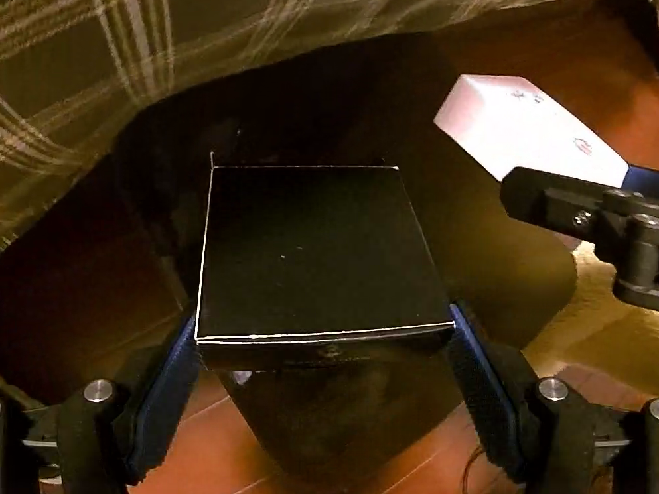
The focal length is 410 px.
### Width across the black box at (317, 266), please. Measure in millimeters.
68 millimeters

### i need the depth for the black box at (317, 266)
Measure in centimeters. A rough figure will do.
12 centimeters

